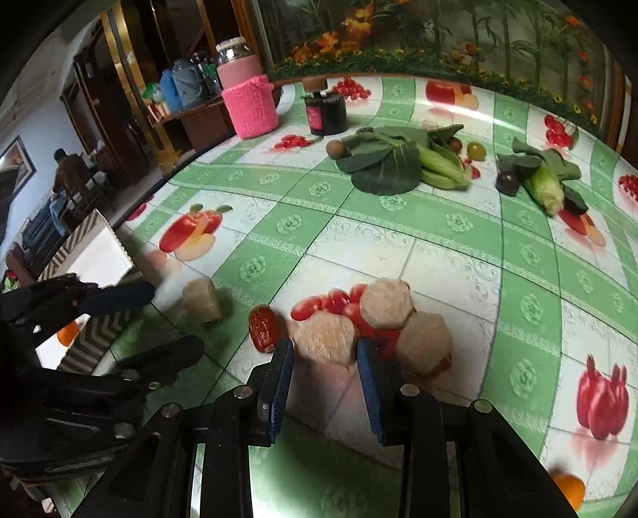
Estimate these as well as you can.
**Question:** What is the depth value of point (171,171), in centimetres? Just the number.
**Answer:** 32.5

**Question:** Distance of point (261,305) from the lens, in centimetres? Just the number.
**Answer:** 14.1

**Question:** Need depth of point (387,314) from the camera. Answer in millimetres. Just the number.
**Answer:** 120

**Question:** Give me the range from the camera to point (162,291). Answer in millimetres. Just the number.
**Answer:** 180

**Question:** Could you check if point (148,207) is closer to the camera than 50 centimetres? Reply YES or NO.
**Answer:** YES.

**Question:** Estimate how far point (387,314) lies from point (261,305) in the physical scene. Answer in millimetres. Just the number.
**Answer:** 71

